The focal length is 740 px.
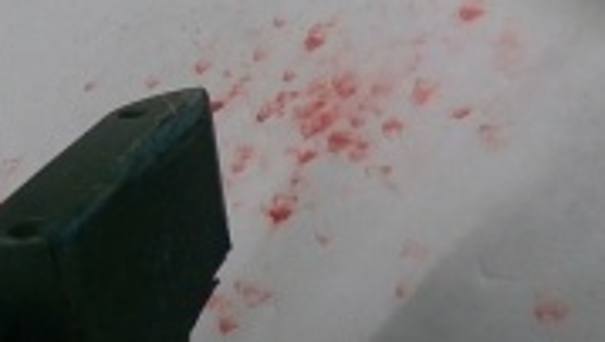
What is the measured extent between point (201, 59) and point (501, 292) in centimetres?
8.5

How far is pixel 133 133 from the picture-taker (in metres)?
0.09

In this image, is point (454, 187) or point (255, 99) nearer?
point (454, 187)

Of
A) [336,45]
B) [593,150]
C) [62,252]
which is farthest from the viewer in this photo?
[336,45]

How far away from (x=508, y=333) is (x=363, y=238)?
3.1 centimetres

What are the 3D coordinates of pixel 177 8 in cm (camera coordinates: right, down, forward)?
(-2.6, -3.6, 17.3)

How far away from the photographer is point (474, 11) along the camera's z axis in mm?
133

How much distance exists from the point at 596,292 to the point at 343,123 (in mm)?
57

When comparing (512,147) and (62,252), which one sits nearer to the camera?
(62,252)

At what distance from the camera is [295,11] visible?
15.5cm

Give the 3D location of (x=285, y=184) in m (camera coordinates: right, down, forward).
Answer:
(-0.002, 0.002, 0.138)

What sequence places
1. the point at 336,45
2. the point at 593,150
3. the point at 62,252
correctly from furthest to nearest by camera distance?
the point at 336,45, the point at 593,150, the point at 62,252

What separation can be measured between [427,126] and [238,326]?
0.155 ft

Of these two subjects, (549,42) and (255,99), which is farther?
(255,99)

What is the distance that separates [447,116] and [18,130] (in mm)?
103

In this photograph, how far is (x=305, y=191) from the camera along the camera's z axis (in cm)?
13.5

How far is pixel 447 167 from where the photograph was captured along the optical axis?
0.402 ft

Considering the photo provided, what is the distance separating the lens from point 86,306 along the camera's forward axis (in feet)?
0.25

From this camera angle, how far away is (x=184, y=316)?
94 mm

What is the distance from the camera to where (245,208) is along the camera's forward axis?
14.0 cm

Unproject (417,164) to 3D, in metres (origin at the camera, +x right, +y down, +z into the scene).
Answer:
(0.020, -0.001, 0.126)

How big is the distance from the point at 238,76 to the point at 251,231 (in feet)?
0.12

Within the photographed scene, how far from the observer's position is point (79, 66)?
0.18 metres
